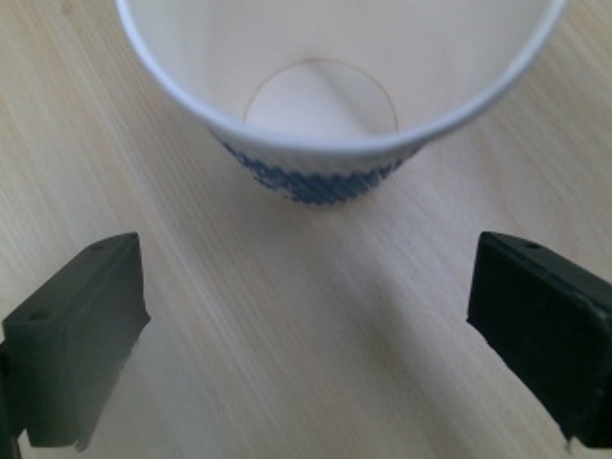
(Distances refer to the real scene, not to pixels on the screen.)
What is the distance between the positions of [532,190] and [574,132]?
1.05 inches

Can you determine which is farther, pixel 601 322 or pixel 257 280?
pixel 257 280

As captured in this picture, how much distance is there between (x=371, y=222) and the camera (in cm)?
15.1

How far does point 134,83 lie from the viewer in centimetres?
16.1

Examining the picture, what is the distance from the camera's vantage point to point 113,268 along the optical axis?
78 mm

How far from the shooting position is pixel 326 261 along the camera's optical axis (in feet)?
0.489

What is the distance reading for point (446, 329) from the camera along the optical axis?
0.145 meters

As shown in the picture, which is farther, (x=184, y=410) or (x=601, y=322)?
(x=184, y=410)

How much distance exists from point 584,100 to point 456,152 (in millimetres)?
50

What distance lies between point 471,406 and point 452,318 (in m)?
0.029

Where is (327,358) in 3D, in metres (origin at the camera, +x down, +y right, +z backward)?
(0.044, 0.007, -0.144)

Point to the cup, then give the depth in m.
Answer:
(343, 87), 0.160 m

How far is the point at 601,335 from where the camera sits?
68 mm

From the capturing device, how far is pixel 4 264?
149 mm

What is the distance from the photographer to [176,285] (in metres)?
0.147

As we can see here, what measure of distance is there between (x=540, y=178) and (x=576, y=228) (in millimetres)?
21

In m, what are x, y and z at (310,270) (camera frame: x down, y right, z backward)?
(0.015, 0.001, -0.149)

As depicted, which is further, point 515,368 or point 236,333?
point 236,333
